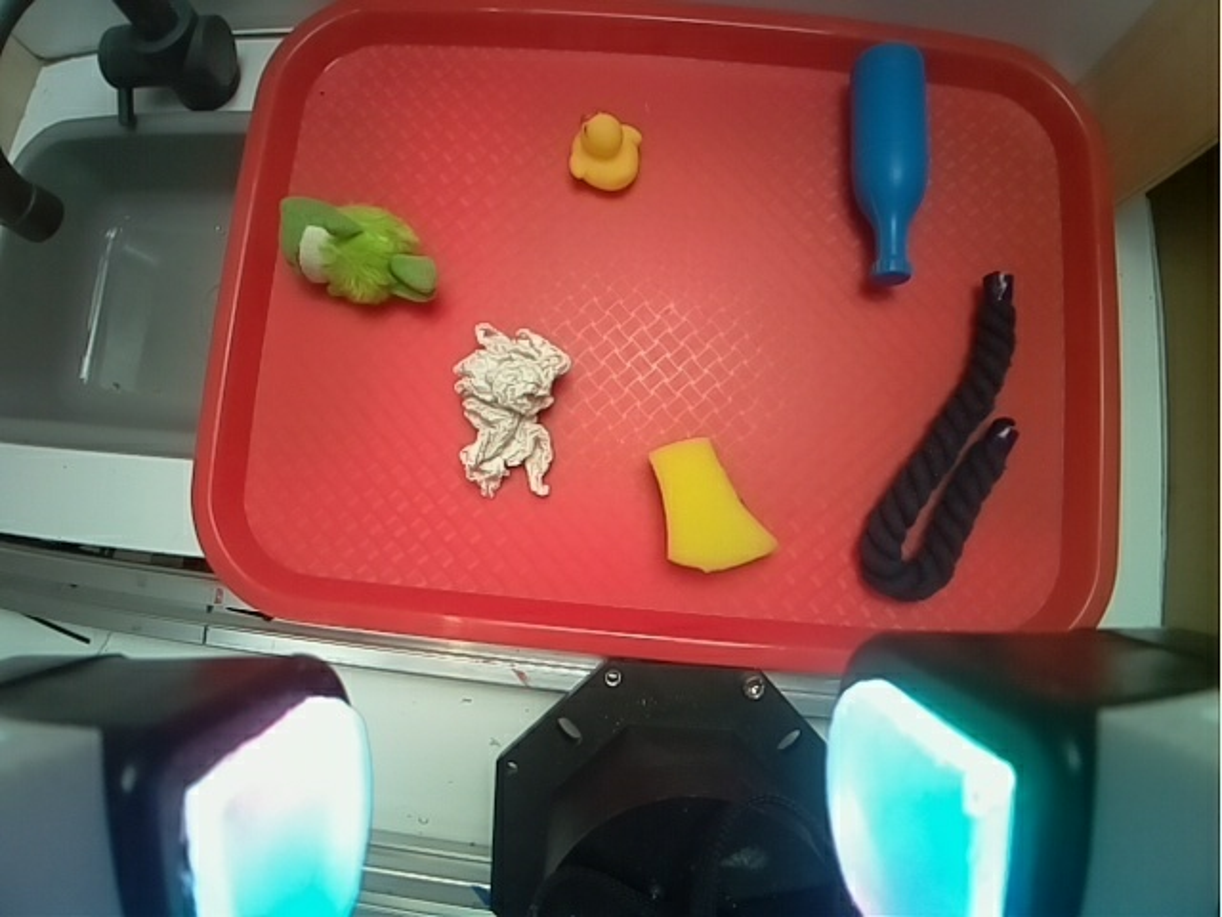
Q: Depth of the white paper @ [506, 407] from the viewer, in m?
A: 0.267 m
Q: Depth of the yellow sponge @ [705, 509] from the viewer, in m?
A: 0.254 m
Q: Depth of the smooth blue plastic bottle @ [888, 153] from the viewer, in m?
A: 0.266 m
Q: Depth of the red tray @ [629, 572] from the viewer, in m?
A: 0.282 m
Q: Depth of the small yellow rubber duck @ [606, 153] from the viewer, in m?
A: 0.278 m
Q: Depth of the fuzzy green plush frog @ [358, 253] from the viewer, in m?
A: 0.261 m
